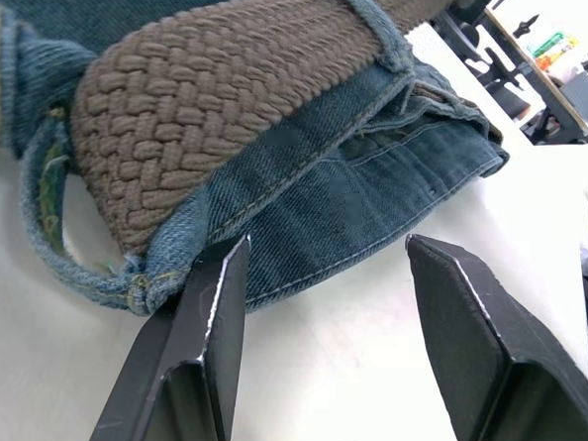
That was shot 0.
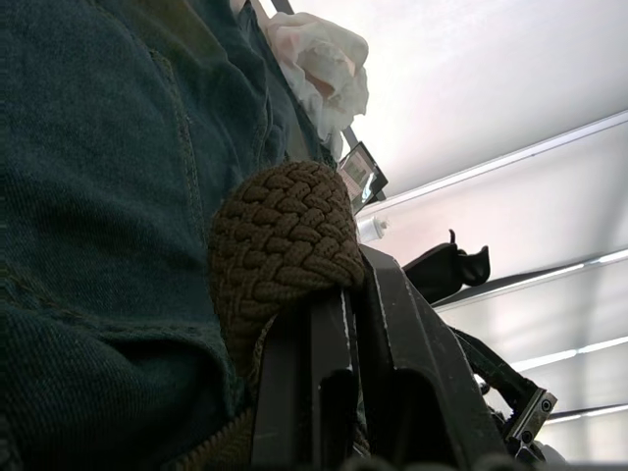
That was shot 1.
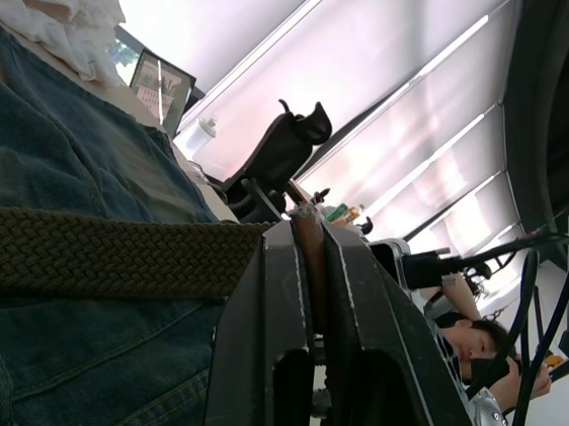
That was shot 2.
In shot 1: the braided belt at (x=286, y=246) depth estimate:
7.4 cm
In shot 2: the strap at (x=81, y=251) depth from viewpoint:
19.0 cm
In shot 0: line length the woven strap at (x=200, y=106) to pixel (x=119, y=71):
1.7 cm
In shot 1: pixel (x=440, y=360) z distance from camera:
6.2 cm
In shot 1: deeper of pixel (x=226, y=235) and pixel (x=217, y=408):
pixel (x=217, y=408)
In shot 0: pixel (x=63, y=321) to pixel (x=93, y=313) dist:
0.6 cm
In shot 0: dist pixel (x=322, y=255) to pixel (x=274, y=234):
1.8 cm
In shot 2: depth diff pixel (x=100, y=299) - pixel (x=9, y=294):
4.3 cm
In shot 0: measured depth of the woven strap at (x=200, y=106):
8.3 cm
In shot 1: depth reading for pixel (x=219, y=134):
26.4 cm
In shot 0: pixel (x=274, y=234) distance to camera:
11.8 cm
